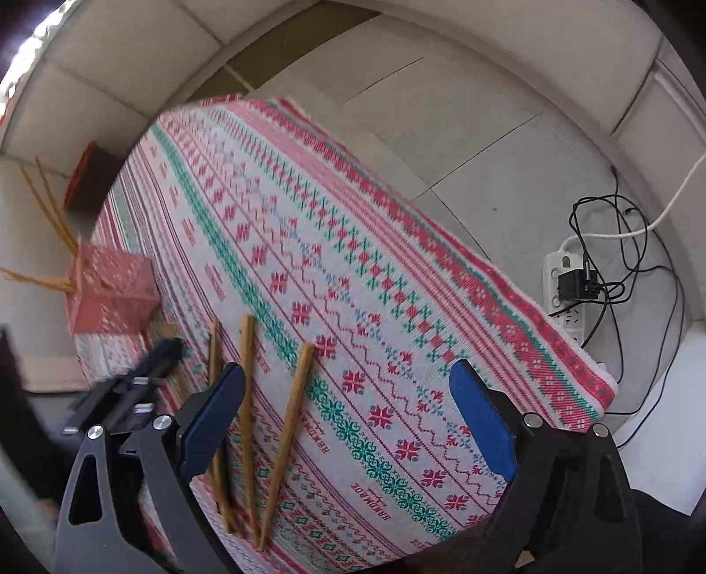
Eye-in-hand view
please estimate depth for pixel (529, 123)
37.1 cm
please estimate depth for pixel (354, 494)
15.7 cm
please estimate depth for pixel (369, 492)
15.4 cm
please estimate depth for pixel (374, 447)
15.8 cm
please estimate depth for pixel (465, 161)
41.2 cm
